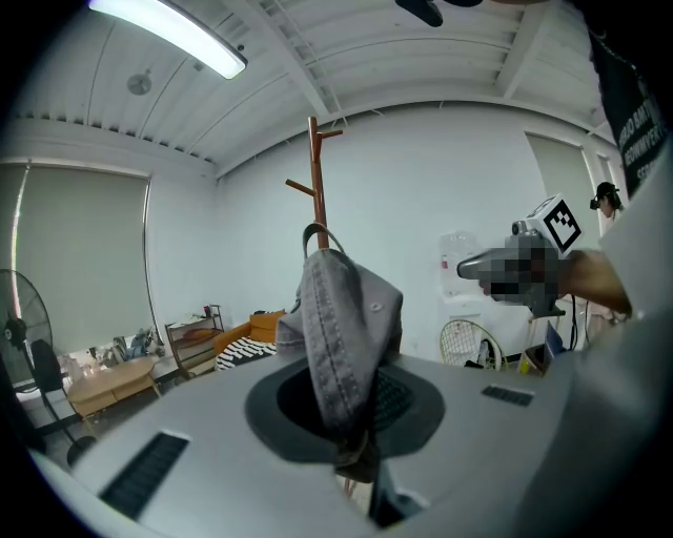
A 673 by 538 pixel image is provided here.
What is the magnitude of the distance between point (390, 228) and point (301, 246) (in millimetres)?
922

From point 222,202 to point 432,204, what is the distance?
2.846m

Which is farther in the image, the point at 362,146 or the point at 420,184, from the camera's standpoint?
the point at 362,146

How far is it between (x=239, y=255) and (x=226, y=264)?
1.091 feet

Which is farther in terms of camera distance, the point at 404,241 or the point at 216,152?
the point at 216,152

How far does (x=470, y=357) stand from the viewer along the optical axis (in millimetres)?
871

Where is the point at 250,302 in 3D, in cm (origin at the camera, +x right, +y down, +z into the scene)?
(-117.4, 45.2, 194.5)

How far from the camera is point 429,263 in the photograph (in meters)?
1.272

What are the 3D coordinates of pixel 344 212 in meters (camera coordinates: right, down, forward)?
(0.057, -0.542, 1.489)

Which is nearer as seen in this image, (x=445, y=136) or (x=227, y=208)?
(x=445, y=136)

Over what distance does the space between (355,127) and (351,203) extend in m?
0.912

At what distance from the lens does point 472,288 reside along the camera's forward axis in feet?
3.322

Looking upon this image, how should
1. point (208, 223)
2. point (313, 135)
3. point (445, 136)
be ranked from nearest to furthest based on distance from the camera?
point (313, 135) < point (445, 136) < point (208, 223)

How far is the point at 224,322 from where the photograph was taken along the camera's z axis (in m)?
2.008

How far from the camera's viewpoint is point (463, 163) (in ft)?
3.581

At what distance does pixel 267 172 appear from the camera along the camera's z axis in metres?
1.774

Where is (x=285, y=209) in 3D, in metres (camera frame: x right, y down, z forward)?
(-0.605, -0.674, 1.702)

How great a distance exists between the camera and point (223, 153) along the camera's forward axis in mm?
1703

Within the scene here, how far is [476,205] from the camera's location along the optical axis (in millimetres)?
1093

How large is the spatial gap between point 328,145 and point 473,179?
1513 mm

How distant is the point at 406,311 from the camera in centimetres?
135.8

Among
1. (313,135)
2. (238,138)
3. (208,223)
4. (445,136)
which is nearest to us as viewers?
(313,135)

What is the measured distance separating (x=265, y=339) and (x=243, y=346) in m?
0.247
